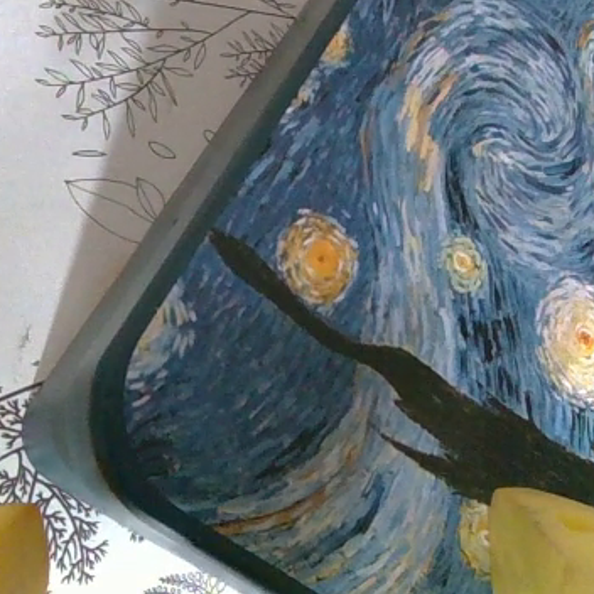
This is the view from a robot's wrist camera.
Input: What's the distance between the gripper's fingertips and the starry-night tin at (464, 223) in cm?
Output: 5.7
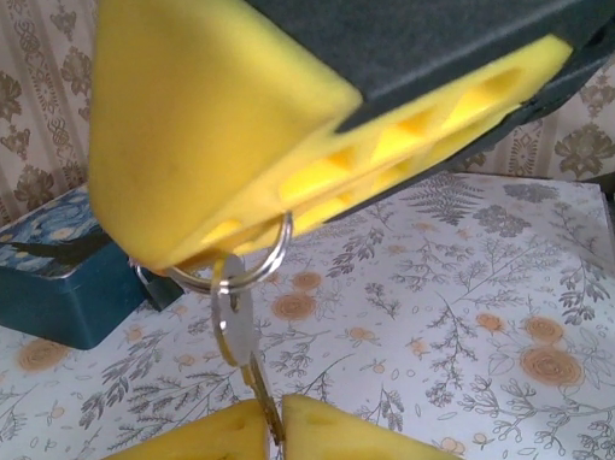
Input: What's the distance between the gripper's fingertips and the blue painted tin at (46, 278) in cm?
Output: 31.8
